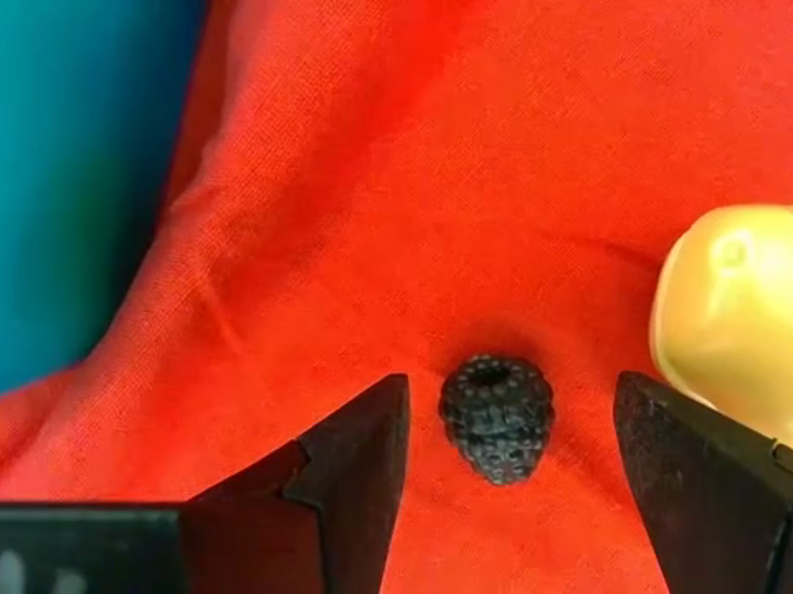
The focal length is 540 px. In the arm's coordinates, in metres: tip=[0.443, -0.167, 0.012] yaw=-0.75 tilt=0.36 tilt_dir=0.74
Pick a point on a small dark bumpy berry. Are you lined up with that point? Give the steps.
Small dark bumpy berry: pixel (498, 416)
Going straight down, the gripper lands at: (497, 394)
Gap right in the picture: about 0.001 m
Gap up in the picture: about -0.005 m
Picture right, in the arm's axes = (cos(yaw), sin(yaw)) = (cos(-0.75), sin(-0.75)) = (0.732, -0.682)
Picture up, in the arm's axes = (-sin(yaw), cos(yaw)) = (0.682, 0.732)
Move = gap right * picture right + gap up * picture up = 0.001 * (0.732, -0.682) + (-0.005) * (0.682, 0.732) = (-0.003, -0.004) m
New position = tip + move = (0.443, -0.167) + (-0.003, -0.004) = (0.440, -0.171) m
Distance to move = sqrt((-0.003)^2 + (-0.004)^2) = 0.005 m
Lined up (within 0.02 m)? 0.005 < 0.02, so yes
